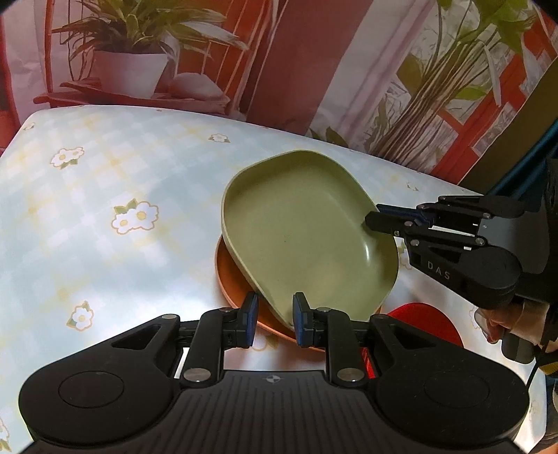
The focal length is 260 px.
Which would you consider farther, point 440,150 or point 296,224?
point 440,150

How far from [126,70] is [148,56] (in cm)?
4.8

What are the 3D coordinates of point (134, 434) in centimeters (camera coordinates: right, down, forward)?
(-2.9, 4.2, 3.6)

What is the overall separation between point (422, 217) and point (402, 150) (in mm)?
338

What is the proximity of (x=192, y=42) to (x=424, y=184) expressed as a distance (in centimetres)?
46.3

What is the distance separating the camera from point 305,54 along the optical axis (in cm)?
32.8

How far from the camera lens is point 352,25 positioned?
276mm

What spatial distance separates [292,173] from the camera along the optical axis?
21.5 cm

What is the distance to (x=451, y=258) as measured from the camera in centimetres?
15.4

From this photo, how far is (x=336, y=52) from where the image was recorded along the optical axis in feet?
1.049

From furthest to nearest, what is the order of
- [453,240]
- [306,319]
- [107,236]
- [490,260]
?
[107,236], [453,240], [490,260], [306,319]

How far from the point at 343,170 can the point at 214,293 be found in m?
0.156

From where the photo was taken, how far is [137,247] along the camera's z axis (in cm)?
20.6

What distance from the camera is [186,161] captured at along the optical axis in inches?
10.87

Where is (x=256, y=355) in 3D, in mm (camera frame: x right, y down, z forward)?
(-14, 94, 190)

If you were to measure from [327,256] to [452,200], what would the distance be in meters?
0.131

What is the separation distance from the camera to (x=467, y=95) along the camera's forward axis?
1.085 feet

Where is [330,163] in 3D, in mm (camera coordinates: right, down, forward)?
(51, -64, 225)

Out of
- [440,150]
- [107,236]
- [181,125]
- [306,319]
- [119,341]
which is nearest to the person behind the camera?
[119,341]

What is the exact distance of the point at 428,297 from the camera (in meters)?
0.272

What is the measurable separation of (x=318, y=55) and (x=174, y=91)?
9.53 inches

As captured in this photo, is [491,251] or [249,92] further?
[249,92]

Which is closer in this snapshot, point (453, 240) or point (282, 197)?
point (453, 240)
